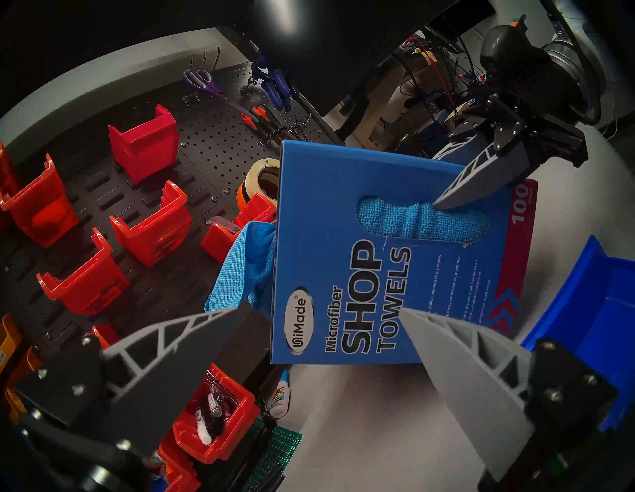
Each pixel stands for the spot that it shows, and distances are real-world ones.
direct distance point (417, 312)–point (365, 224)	9.6 cm
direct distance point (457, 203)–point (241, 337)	44.3 cm
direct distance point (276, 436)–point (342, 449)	14.9 cm
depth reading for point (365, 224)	18.5 cm
